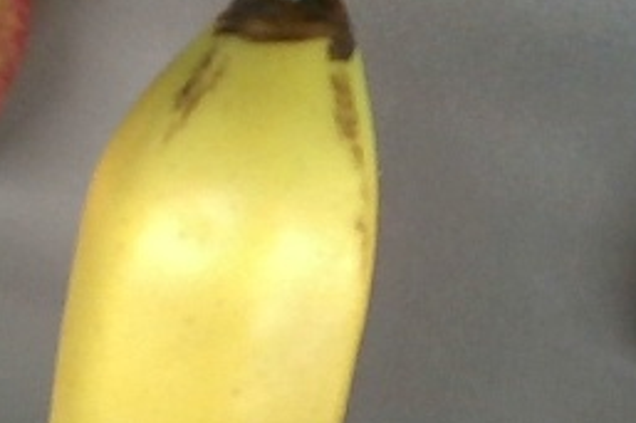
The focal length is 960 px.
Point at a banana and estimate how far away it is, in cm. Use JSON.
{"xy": [219, 280], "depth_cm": 10.4}
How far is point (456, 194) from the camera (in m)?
0.23
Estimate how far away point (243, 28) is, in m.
0.11
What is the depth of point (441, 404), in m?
0.25
